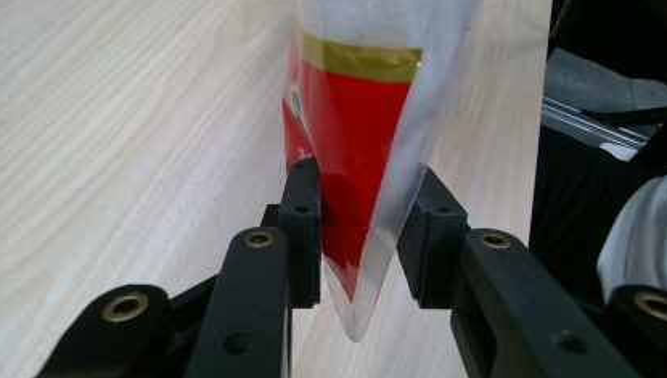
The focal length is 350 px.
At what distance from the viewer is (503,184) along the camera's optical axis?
23.9 centimetres

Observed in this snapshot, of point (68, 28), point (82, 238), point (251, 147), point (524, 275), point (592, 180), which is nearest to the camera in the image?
point (524, 275)

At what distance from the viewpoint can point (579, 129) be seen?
3.846 feet

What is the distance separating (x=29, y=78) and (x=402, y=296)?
27.7 cm

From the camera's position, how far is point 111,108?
226mm

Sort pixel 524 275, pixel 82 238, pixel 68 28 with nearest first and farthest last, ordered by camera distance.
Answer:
pixel 524 275, pixel 82 238, pixel 68 28

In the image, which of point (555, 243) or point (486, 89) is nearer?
point (486, 89)

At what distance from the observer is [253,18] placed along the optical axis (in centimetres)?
29.0

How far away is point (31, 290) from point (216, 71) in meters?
0.171

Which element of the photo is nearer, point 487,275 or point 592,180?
point 487,275

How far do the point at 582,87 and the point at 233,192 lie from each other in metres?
1.522

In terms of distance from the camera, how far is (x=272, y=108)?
0.244 m

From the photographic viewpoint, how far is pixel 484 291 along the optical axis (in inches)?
2.49

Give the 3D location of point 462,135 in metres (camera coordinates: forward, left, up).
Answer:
(0.256, -0.095, 0.039)

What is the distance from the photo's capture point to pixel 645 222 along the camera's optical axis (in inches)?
11.29

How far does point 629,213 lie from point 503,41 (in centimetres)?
19.3

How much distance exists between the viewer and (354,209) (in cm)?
8.4

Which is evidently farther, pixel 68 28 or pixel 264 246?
pixel 68 28

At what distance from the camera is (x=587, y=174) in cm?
35.2

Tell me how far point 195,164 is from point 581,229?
33.3 centimetres

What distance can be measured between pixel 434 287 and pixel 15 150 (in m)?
0.246

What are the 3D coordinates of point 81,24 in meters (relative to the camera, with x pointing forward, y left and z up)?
(0.260, 0.190, 0.124)

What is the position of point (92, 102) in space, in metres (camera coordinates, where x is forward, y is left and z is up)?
(0.227, 0.158, 0.057)
